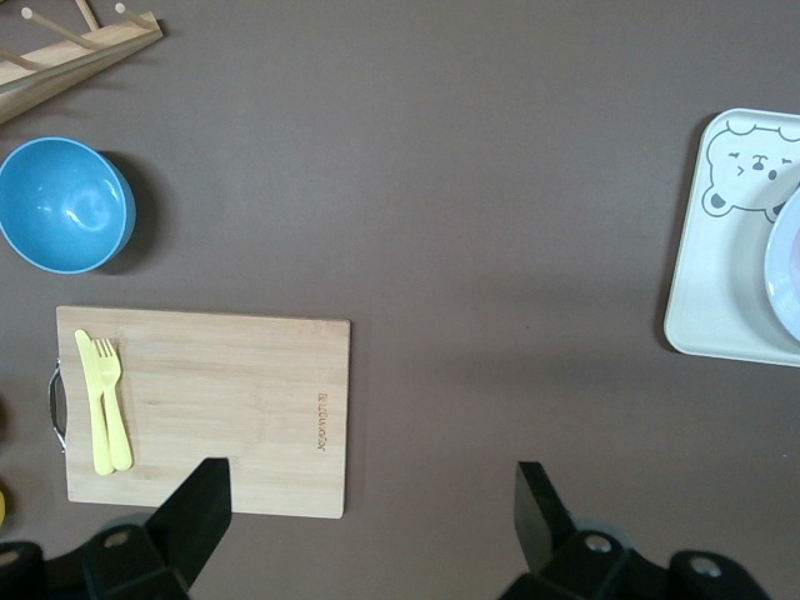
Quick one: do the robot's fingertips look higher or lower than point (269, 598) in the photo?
Higher.
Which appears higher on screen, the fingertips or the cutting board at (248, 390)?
The cutting board at (248, 390).
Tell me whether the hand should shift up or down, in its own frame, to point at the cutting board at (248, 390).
Down.
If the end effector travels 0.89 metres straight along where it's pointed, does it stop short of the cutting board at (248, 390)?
No.
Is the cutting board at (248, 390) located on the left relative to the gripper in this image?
Yes.
